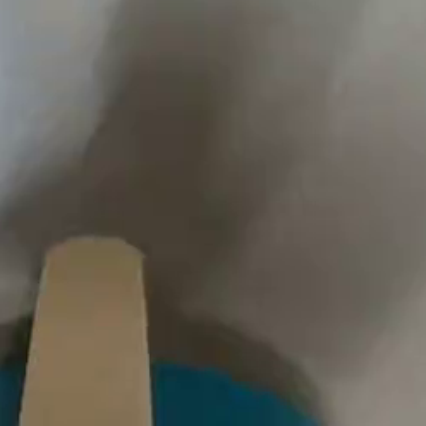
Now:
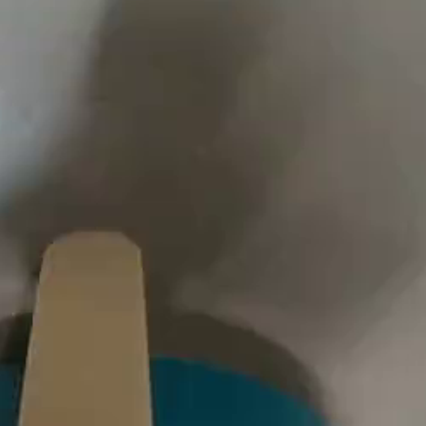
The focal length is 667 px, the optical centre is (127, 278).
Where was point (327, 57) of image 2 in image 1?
[276, 201]
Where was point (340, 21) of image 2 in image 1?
[285, 175]
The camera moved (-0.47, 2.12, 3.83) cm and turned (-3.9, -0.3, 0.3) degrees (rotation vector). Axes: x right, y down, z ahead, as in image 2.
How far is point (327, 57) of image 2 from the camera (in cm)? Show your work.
In image 1: (276, 201)
Lens distortion: small
With the camera's turn undone = (276, 201) rotated by (3.9, 0.3, -0.3) degrees = (281, 154)
Disparity in y = 154 - 57 = 97 px
Pixels from centre = 154 - 278 = -124 px
Depth = (focal length * move down - pixels from centre * move ahead) / disparity = (667 * 2.12 - (-124) * 3.83) / 97 = (1414.04 - (-474.92)) / 97 = 1888.96 / 97 = 19.5 cm
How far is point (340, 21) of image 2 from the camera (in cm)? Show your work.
In image 1: (285, 175)
Lens distortion: small
With the camera's turn undone = (285, 175) rotated by (3.9, 0.3, -0.3) degrees = (290, 127)
Disparity in y = 127 - 21 = 106 px
Pixels from centre = 127 - 278 = -151 px
Depth = (focal length * move down - pixels from centre * move ahead) / disparity = (667 * 2.12 - (-151) * 3.83) / 106 = (1414.04 - (-578.33)) / 106 = 1992.37 / 106 = 18.8 cm
